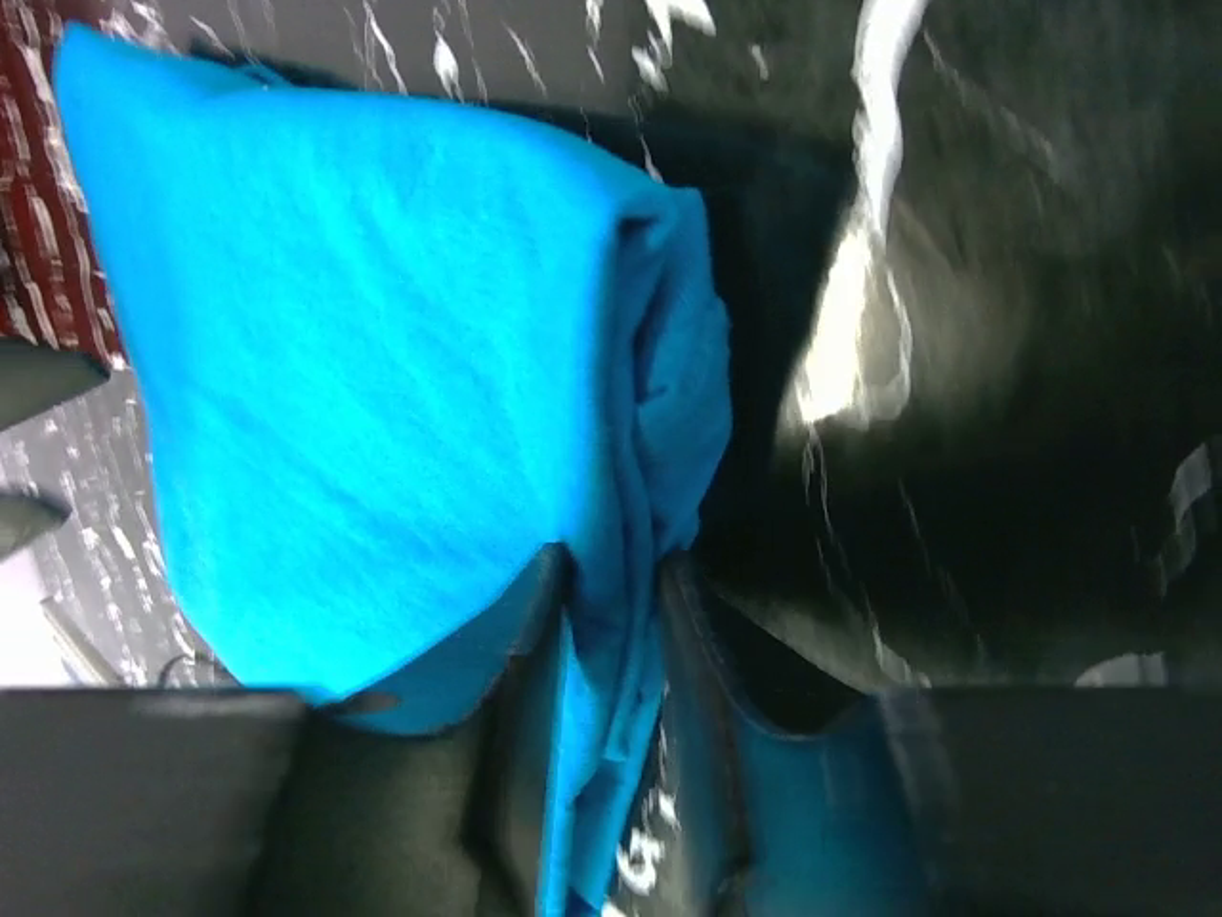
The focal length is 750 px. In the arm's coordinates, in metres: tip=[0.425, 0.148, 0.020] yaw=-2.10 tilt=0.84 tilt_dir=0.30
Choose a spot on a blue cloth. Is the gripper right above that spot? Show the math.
Blue cloth: at (422, 325)
Where the gripper would land: (644, 545)
Gap right in the image: about -0.034 m
Gap up in the image: about 0.046 m
Image right, in the arm's axes = (cos(yaw), sin(yaw)) = (cos(-2.10), sin(-2.10)) = (-0.505, -0.863)
Image up, in the arm's axes = (-sin(yaw), cos(yaw)) = (0.863, -0.505)
Move = gap right * image right + gap up * image up = -0.034 * (-0.505, -0.863) + 0.046 * (0.863, -0.505) = (0.057, 0.006) m
Goal = tip + move = (0.425, 0.148) + (0.057, 0.006) = (0.482, 0.154) m
Distance to move = sqrt(0.057^2 + 0.006^2) = 0.057 m
Lined up (within 0.02 m)? 0.057 >= 0.02, so no
